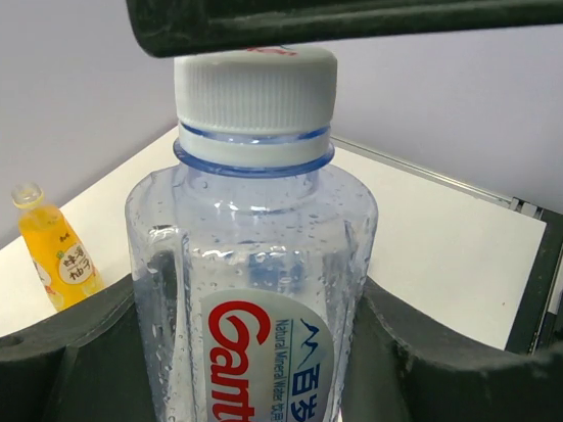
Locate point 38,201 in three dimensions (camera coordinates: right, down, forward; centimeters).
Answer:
(-26.4, -1.0, 47.0)

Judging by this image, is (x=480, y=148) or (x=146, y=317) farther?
(x=480, y=148)

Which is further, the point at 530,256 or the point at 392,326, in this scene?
the point at 530,256

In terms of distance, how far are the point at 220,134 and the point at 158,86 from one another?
0.837 m

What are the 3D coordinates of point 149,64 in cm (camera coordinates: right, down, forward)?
(-24.4, -27.0, 80.6)

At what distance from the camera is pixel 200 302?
79mm

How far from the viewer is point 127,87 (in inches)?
30.86

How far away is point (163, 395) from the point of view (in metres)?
0.107

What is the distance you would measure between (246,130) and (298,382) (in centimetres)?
4.9

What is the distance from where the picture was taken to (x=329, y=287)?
8.2 centimetres

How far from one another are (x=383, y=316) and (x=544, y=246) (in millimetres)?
711

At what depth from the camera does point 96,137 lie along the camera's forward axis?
0.769 m

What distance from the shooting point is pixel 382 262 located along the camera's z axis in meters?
0.665

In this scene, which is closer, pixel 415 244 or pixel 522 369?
pixel 522 369

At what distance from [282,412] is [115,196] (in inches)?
29.45

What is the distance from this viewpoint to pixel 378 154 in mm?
873

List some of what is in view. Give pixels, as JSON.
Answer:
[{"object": "clear bottle", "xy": [252, 255]}]

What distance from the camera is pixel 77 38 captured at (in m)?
0.663
